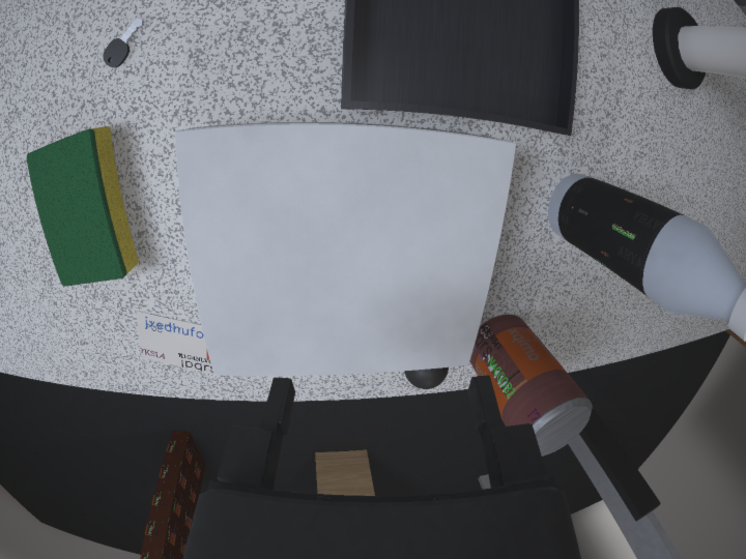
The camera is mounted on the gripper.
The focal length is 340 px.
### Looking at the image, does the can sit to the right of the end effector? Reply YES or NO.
YES

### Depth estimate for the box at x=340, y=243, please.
191 millimeters

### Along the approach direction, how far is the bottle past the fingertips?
56 millimeters

